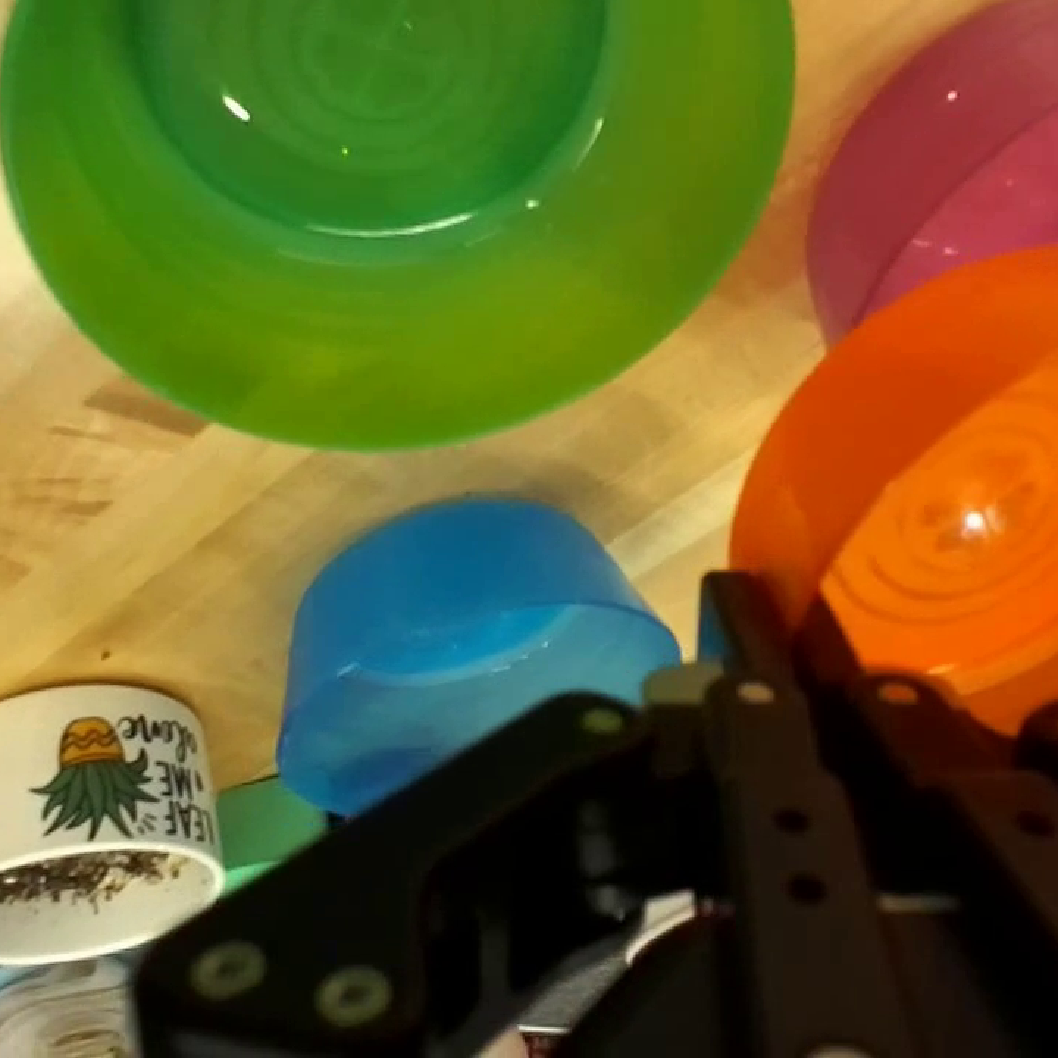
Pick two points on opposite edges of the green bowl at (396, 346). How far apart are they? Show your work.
True span ≈ 11.9 cm
Edges: (18, 225), (754, 225)
Span in pixels = 754 - 18 = 736 px
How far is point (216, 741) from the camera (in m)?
0.373
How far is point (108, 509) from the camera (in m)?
0.268
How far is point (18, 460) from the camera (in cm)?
24.7
